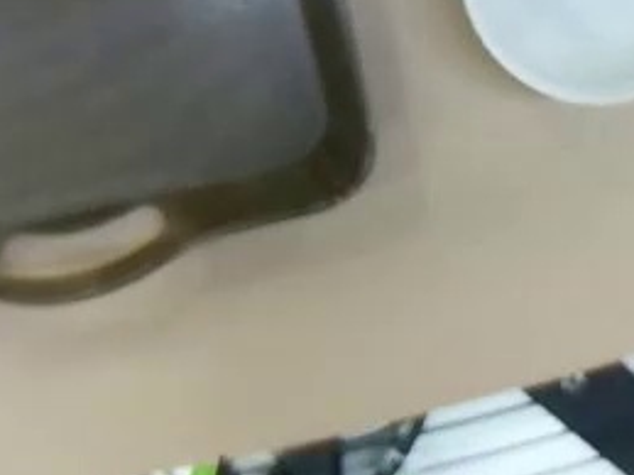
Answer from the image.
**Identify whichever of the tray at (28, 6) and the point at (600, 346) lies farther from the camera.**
The point at (600, 346) sits farther back.

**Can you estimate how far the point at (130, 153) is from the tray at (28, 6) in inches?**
I get 3.1 inches.

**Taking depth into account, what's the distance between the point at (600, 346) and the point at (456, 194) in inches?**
4.2 inches or so.

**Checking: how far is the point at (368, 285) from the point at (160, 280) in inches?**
About 3.9 inches, straight-line.

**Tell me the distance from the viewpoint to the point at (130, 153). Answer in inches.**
15.5 inches or so.

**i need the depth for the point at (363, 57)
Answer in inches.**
It's 15.2 inches away.

